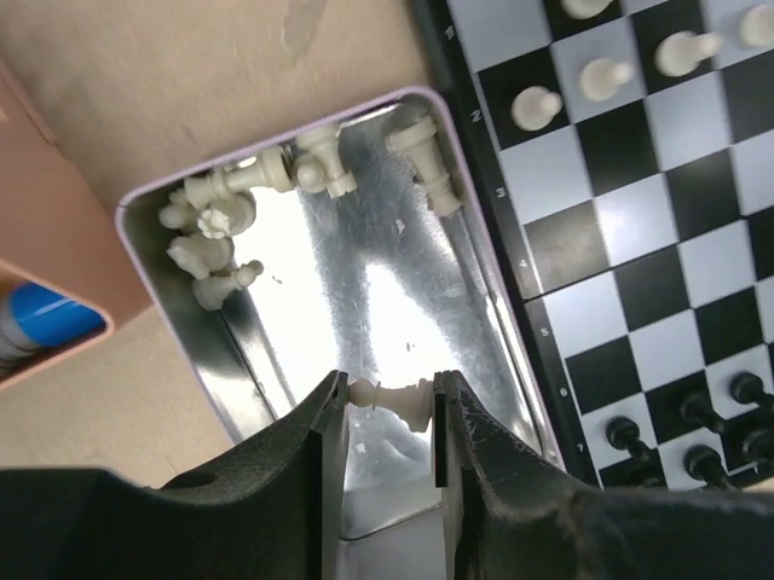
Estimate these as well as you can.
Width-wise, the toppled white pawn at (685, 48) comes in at sixteen millimetres.
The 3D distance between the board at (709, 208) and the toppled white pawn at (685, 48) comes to sixty-seven millimetres.
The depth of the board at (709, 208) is two hundred twenty-four millimetres.
